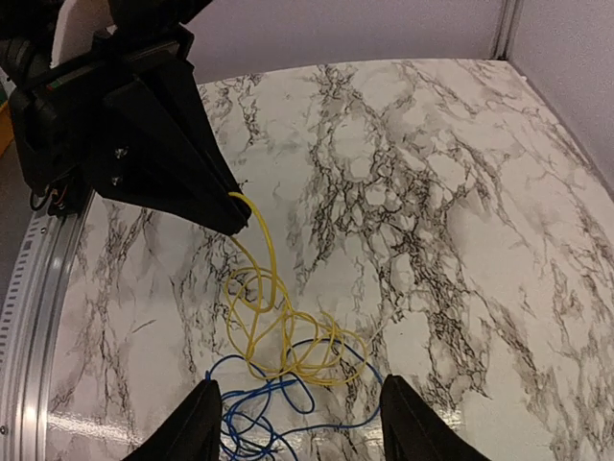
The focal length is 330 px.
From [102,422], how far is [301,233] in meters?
0.273

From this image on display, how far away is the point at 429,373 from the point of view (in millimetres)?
240

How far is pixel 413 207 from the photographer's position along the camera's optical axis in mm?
330

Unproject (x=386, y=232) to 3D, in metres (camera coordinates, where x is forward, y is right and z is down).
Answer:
(0.318, 0.085, 0.005)

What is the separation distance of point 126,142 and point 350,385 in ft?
0.761

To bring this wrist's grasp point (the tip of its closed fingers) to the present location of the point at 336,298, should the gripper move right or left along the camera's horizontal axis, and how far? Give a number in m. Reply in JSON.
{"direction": "right", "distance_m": 0.032}

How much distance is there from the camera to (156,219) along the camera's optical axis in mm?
360

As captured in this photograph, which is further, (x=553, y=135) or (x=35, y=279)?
(x=553, y=135)

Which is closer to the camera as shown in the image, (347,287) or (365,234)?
(347,287)

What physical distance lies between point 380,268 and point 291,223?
101 mm

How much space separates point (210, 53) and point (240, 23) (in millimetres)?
79

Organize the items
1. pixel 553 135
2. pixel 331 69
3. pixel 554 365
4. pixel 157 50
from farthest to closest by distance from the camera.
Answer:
pixel 331 69 → pixel 553 135 → pixel 554 365 → pixel 157 50

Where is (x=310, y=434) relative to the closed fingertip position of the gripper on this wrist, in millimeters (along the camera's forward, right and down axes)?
(131, 8, 110)

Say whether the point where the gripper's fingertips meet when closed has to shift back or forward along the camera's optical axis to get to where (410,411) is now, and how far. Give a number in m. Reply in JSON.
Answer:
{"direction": "back", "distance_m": 0.023}

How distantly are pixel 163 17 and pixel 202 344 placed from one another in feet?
0.832

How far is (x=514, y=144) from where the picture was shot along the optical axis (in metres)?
0.368

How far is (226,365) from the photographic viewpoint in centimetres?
26.2

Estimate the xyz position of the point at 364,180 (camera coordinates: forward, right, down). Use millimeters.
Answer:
(358, 72, -52)

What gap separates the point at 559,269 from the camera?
0.269 m

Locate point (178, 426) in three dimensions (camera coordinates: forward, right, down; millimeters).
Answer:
(65, -28, 47)

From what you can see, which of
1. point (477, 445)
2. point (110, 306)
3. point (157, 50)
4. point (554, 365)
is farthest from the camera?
point (110, 306)

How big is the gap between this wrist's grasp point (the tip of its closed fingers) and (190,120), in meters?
0.115

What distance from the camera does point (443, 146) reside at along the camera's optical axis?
37.5cm

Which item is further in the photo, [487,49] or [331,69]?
[487,49]

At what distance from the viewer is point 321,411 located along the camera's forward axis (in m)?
0.234

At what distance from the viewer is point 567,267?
268 mm

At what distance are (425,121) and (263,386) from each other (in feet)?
1.213
